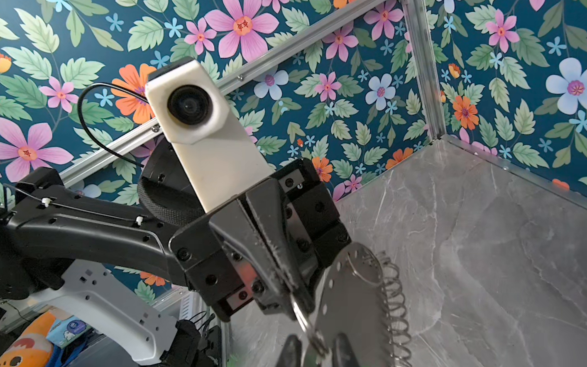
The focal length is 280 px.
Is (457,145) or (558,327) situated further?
(457,145)

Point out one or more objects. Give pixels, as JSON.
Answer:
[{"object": "grey hoop", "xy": [397, 300]}]

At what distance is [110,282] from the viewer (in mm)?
414

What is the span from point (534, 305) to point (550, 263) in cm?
7.9

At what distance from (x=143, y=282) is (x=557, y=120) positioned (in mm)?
1019

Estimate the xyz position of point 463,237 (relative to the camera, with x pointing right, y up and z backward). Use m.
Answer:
(0.331, -0.098, -0.517)

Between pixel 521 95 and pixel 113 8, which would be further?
pixel 113 8

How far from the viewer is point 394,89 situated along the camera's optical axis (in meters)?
0.75

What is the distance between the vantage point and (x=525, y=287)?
15.95 inches

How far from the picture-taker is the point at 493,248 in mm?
473

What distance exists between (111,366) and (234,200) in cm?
79.9

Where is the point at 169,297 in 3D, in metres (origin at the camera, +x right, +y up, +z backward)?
(-0.346, -0.303, -0.815)

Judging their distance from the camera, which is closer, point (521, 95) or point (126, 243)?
point (126, 243)

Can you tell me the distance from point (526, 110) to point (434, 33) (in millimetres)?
276

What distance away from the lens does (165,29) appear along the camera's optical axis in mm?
588

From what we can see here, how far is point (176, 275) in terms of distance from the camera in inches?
10.85

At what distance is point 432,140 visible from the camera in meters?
0.82

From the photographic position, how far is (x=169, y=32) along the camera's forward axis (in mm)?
591
